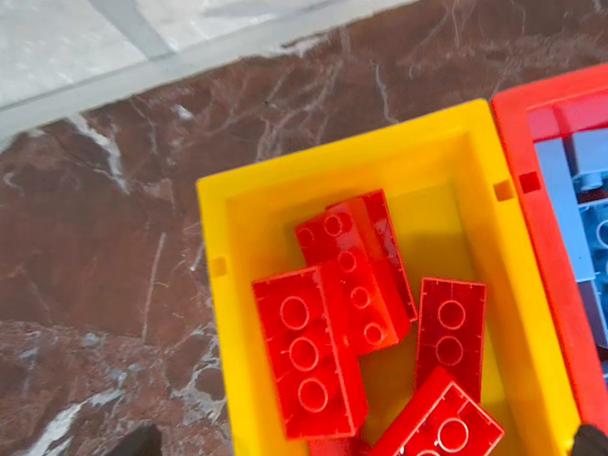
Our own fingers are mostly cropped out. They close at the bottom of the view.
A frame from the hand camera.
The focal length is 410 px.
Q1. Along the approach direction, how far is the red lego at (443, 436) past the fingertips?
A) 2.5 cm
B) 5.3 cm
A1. B

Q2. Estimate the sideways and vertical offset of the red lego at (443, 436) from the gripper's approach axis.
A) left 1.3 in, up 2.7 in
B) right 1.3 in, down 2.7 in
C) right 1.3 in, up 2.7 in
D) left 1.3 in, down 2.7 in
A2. B

